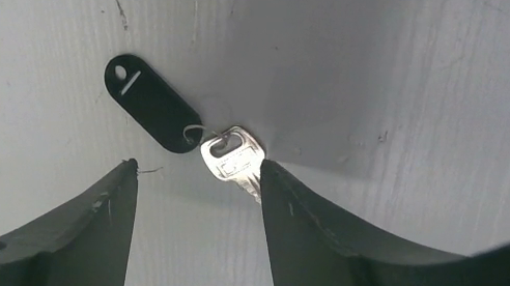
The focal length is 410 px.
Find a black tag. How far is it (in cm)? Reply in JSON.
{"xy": [134, 85], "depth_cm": 16.6}
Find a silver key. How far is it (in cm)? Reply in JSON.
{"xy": [237, 166], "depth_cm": 16.5}
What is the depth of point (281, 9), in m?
0.140
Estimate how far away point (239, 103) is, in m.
0.158
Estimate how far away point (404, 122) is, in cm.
14.1
